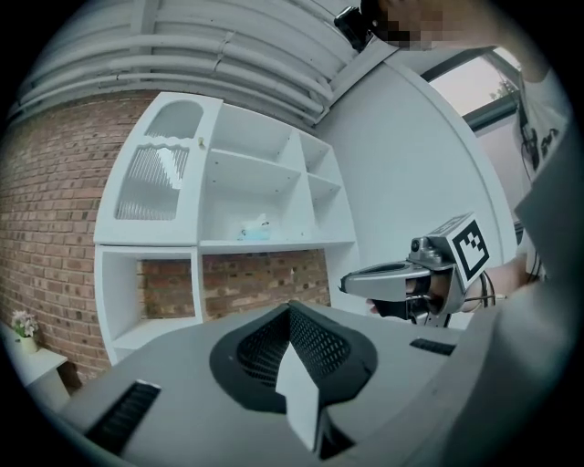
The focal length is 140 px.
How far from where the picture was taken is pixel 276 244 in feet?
1.46

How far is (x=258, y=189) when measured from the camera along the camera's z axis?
2.218 ft

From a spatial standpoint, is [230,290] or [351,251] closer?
[230,290]

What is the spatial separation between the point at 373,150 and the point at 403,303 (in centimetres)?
116.1

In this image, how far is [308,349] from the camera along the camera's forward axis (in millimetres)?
70

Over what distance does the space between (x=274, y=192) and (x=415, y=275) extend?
71.1 cm

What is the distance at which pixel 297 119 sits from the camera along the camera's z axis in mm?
1249

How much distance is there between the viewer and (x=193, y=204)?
0.31m

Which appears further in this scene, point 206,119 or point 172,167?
point 206,119

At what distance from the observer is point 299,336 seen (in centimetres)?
8.0

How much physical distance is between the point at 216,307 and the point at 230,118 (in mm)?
906

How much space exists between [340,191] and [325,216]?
0.584ft

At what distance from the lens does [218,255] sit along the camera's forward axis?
1.976 feet

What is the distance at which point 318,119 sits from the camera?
114.0 cm

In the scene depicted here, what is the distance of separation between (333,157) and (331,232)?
0.49 m

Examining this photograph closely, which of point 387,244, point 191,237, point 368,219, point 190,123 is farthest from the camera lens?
point 368,219

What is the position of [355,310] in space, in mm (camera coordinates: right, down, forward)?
(351, 432, 670)

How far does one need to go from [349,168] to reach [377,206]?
42.2 centimetres

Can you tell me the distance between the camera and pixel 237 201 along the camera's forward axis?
647 mm

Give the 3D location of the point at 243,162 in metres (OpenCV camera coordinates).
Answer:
(-0.187, -0.269, 0.473)

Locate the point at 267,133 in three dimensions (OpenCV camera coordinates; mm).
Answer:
(-135, -551, 655)

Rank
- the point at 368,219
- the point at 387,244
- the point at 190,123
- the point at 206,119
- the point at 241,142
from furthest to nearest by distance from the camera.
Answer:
the point at 368,219, the point at 387,244, the point at 241,142, the point at 190,123, the point at 206,119

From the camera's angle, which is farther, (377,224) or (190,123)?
(377,224)
